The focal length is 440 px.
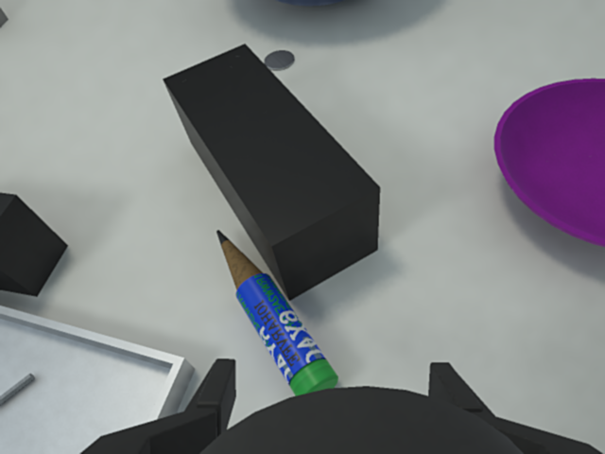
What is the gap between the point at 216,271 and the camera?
0.757 ft

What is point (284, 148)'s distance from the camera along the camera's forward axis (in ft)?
0.68

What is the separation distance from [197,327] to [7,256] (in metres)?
0.10

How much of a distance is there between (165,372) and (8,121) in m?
0.25

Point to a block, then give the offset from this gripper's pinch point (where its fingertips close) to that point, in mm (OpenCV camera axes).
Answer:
(277, 169), offset (-21, -74, 60)

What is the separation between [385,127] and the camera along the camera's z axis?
0.28 m

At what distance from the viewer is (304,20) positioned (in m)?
0.36

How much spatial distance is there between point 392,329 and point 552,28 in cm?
25.7

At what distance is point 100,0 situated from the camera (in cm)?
41.8

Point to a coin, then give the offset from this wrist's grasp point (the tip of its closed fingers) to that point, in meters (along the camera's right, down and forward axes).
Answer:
(279, 60), offset (-0.026, -0.171, 0.189)

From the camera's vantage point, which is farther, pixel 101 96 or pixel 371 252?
pixel 101 96

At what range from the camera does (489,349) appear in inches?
7.55

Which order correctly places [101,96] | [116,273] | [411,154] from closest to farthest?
[116,273] < [411,154] < [101,96]

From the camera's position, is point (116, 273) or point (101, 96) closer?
point (116, 273)

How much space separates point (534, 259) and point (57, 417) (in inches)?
9.08

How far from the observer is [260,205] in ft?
0.62

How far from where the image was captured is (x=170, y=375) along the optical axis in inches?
7.31

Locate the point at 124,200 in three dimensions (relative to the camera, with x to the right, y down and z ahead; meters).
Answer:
(-0.108, -0.016, 0.267)

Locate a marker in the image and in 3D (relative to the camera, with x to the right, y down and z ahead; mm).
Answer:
[278, 324], at (-10, 42, 189)

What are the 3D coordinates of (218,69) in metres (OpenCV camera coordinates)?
(-0.047, -0.088, 0.247)
